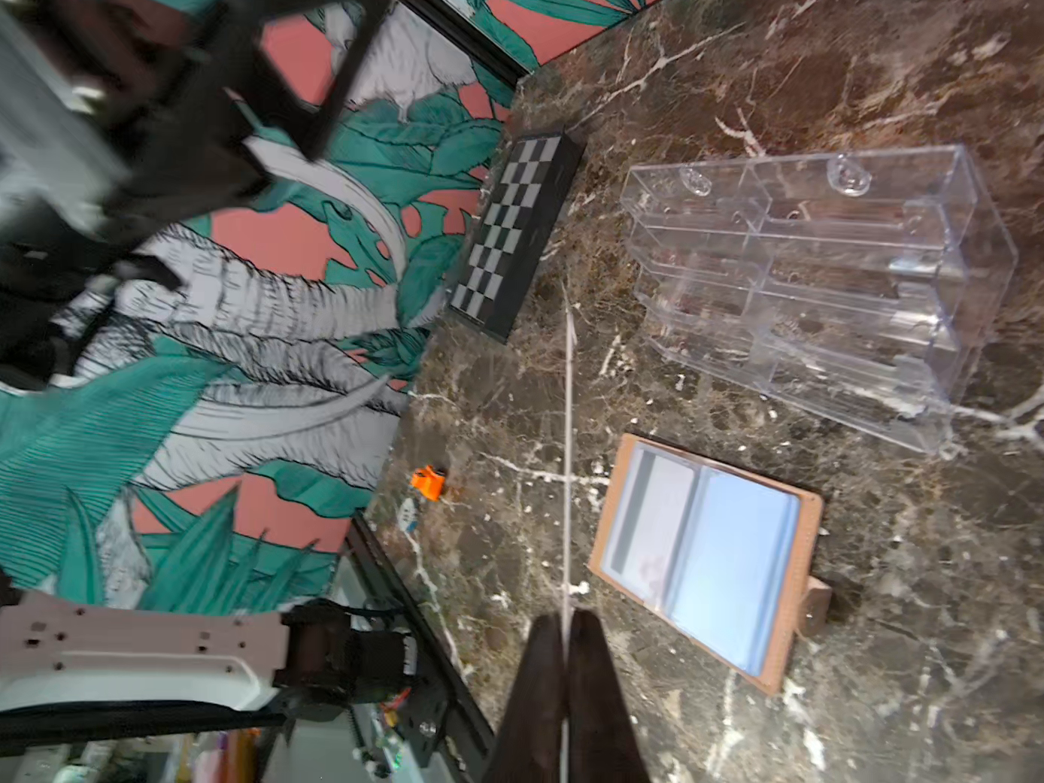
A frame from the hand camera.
- To reach the chequered board near <514, 233>, does the tan card holder near <798, 568> need to go left or right, judging by the image?
= left
- Hey, can you tell me whether the tan card holder near <798, 568> is closer to the camera or farther from it than the chequered board near <514, 233>?
= closer
- If the robot picked up the tan card holder near <798, 568> and carried it over to the chequered board near <514, 233>, would it move up or down in the image?
= up
